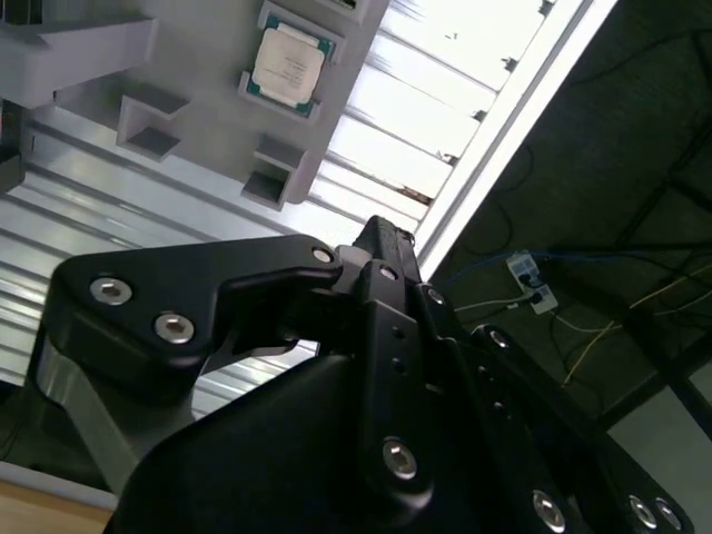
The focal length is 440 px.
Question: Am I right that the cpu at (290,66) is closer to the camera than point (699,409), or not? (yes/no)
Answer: yes

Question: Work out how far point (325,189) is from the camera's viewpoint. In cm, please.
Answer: 37.1 centimetres

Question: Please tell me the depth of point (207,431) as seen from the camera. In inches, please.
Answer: 2.4 inches

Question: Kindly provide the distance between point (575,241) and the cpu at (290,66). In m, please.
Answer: 1.208 metres

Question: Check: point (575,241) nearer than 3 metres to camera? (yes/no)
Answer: yes

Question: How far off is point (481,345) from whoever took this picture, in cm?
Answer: 11.6 centimetres

